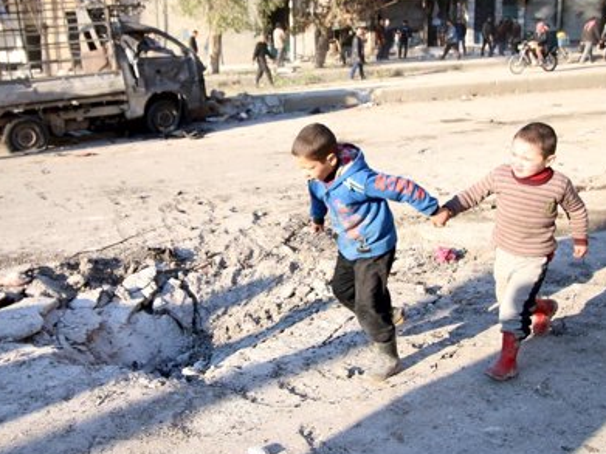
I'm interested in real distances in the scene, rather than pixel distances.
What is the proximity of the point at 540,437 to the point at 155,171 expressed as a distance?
18.1 ft

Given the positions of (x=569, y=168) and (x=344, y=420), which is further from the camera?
(x=569, y=168)

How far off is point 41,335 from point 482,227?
3.29m

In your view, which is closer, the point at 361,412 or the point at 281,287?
the point at 361,412

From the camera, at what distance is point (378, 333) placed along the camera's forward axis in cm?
285

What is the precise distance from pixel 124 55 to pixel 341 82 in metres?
8.66

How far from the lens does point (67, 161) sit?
7818 mm

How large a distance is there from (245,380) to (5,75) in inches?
330

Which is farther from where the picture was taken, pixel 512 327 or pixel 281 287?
pixel 281 287

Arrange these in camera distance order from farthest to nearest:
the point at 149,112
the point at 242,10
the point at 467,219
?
1. the point at 242,10
2. the point at 149,112
3. the point at 467,219

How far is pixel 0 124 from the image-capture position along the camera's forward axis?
8.30 m

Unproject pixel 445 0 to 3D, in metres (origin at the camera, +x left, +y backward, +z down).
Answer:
(-6.53, -27.51, -10.43)

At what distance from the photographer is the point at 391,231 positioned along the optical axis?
9.29 ft

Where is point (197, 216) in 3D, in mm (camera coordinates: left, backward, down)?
(915, -5172, -98)

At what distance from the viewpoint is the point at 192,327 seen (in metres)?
3.81

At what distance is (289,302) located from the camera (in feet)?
12.9

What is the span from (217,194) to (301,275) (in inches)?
78.5

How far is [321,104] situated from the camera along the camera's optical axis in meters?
12.7

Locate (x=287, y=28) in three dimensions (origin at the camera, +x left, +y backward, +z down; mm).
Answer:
(647, -24142, -8113)

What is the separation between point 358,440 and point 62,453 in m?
1.16

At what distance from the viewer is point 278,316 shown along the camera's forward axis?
150 inches

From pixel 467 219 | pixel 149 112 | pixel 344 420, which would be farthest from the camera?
pixel 149 112

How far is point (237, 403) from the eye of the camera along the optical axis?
275cm
